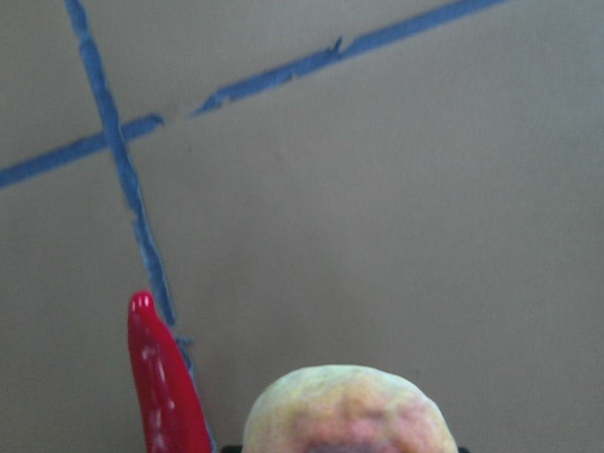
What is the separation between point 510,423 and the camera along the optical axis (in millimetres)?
220

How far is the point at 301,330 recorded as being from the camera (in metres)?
0.231

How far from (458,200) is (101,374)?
0.671 ft

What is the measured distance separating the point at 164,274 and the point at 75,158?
82mm

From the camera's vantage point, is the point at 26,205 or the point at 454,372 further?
the point at 26,205

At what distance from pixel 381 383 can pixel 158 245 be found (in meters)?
0.142

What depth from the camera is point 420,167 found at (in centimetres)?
24.0

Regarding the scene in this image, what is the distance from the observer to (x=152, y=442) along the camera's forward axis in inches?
7.95

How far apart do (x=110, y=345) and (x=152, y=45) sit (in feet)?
0.542

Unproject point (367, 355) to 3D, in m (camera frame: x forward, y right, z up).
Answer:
(0.227, 0.033, -0.065)

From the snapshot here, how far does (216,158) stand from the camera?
246mm

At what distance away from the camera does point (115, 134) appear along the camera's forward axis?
250 millimetres

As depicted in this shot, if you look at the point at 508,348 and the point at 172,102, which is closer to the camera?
the point at 508,348

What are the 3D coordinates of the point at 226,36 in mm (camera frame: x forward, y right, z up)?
(256, -42, 107)

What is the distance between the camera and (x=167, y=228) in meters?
0.242

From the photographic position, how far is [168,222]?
242 millimetres

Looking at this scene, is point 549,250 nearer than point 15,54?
Yes

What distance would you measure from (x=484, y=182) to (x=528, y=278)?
0.053 meters

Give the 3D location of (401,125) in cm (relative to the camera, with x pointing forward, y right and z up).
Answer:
(24.4, 5.4, 5.4)

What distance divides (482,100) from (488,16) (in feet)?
0.163

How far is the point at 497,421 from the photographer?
0.221m
